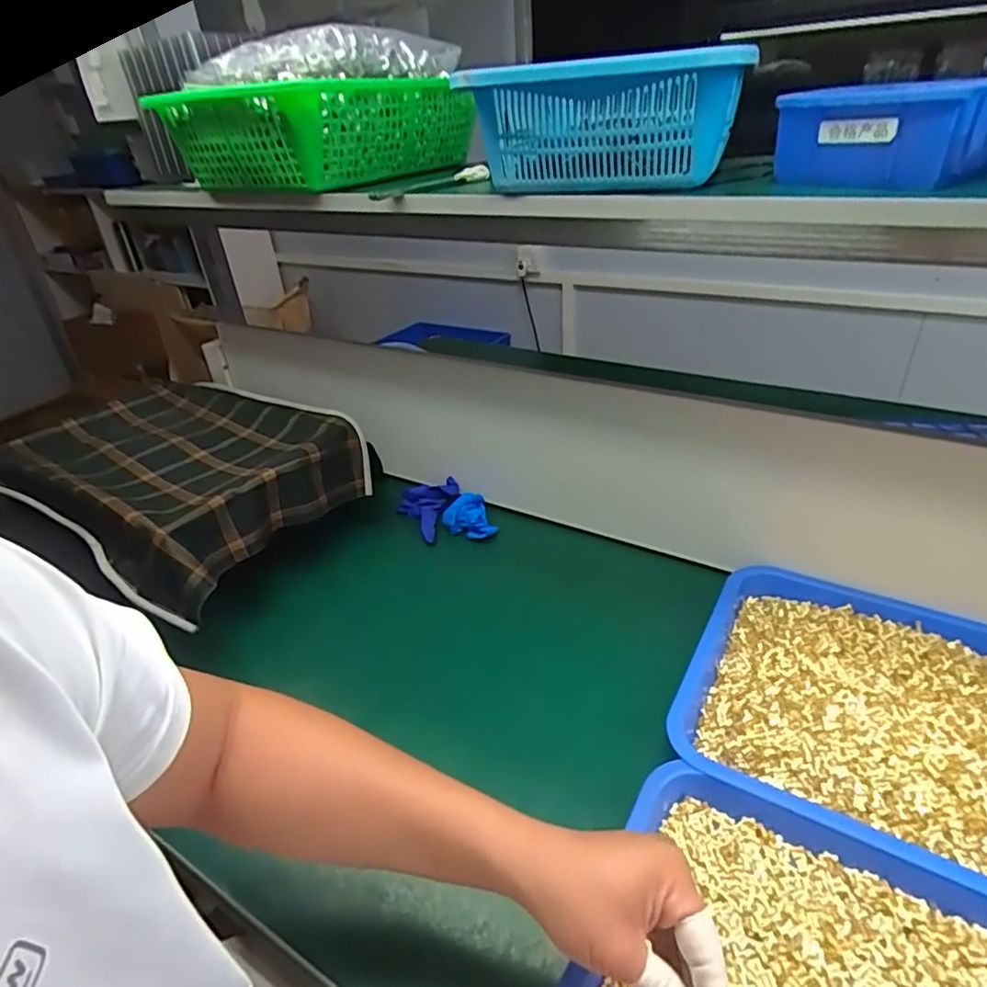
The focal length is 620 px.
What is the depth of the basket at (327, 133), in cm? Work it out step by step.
Endpoints: (141, 106), (474, 99)
Real span ≈ 39.7 cm
Span in pixels = √((474 - 141)² + (106 - 99)²) = 333 px
Depth = focal length × real span / span in pixels = 620 × 39.7 / 333 = 73.9 cm
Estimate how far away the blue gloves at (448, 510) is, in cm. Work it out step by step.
Endpoints: (397, 510), (486, 510)
Real span ≈ 13.1 cm
Span in pixels = 486 - 397 = 89 px
Depth = focal length × real span / span in pixels = 620 × 13.1 / 89 = 91.3 cm
